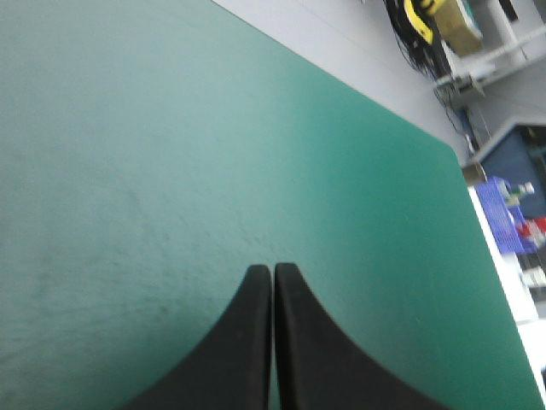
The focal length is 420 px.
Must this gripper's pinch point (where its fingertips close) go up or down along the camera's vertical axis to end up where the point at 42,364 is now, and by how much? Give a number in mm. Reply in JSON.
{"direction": "down", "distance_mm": 64}

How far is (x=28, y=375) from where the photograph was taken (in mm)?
219

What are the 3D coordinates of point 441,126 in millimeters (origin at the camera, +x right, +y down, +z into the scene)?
(1557, -518, 3849)

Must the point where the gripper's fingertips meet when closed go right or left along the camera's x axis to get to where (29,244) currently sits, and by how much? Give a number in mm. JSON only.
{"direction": "left", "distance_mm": 139}

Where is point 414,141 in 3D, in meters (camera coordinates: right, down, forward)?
(0.261, -0.077, 0.766)

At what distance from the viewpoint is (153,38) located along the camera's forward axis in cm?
38.2

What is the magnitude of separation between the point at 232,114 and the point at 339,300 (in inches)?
8.47

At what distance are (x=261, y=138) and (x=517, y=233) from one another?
1.569 m

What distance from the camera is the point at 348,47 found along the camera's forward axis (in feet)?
9.646

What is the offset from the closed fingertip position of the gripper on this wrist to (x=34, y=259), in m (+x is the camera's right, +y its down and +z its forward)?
(-0.135, 0.011, 0.123)

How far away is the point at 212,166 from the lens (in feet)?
1.223

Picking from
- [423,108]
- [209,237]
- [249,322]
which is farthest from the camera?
[423,108]

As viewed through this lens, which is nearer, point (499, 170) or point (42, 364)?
point (42, 364)

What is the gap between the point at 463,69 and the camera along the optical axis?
14.371 ft

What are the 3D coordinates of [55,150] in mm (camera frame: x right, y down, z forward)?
(-139, -22, 276)

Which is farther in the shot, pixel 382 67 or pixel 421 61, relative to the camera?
pixel 421 61

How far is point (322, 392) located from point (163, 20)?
15.79 inches

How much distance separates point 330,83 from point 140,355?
45.6 cm

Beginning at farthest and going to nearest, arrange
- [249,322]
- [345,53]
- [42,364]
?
1. [345,53]
2. [42,364]
3. [249,322]

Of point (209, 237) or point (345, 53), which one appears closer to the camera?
point (209, 237)

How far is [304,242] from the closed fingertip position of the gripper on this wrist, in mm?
308

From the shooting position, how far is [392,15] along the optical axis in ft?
12.997

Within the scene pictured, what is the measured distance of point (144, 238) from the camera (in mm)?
297

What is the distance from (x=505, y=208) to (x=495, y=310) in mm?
1071

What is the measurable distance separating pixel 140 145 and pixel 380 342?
0.319 metres

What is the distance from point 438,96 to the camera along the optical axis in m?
4.128

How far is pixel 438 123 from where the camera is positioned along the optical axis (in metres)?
3.797
